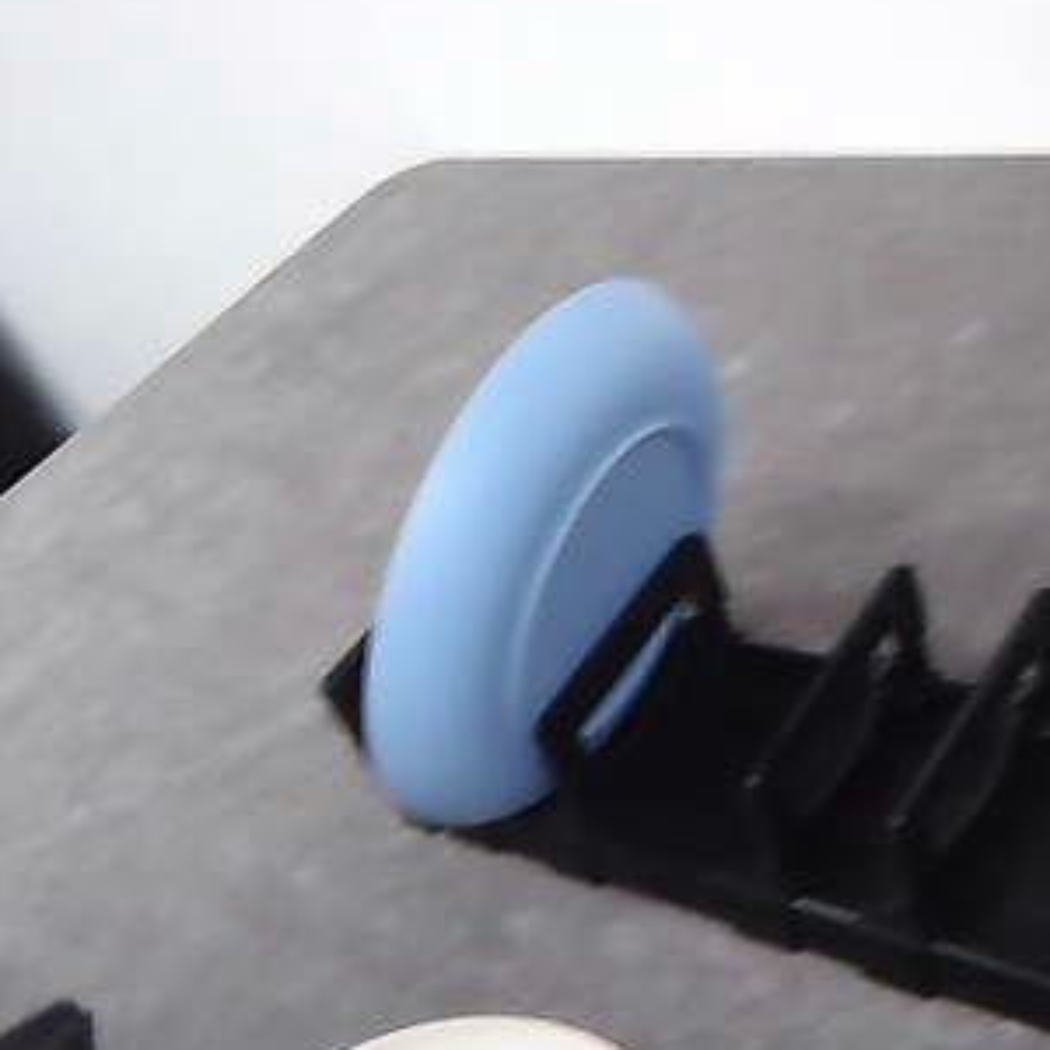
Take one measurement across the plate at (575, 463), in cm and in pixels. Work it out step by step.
Real size ≈ 18.2 cm
Edge pixels: (387, 788), (681, 316)
Size in pixels = sqrt((681 - 387)^2 + (788 - 316)^2) = 556 px
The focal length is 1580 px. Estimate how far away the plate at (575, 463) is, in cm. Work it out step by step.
Distance = focal length * real size / size in pixels = 1580 * 18.2 / 556 = 51.7 cm
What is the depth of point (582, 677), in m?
0.538
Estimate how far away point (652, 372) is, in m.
0.503
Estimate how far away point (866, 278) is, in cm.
80.8
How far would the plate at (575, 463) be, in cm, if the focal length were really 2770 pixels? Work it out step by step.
Distance = focal length * real size / size in pixels = 2770 * 18.2 / 556 = 90.7 cm
